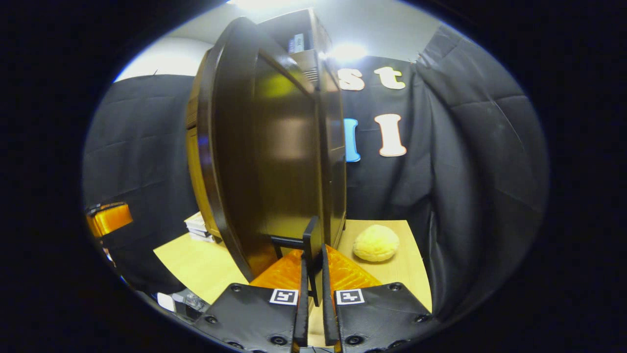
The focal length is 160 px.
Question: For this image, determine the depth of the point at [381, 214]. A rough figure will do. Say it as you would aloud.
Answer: Ninety-four centimetres.

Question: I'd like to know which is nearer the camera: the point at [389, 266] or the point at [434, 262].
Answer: The point at [389, 266].

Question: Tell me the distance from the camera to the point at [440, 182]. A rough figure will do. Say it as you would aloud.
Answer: Sixty-seven centimetres.

